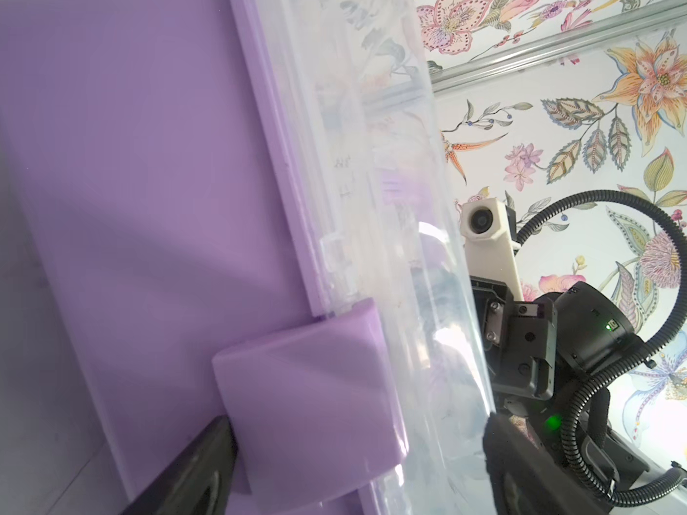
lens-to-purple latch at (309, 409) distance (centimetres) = 9
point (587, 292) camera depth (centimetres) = 27
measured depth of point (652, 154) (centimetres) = 62
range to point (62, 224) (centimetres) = 9
